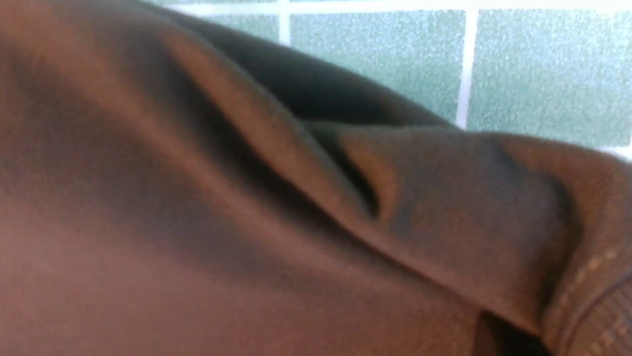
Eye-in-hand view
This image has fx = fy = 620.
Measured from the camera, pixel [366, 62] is 16 cm away.
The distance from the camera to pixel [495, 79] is 16 cm.
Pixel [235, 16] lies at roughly 15 cm from the camera.
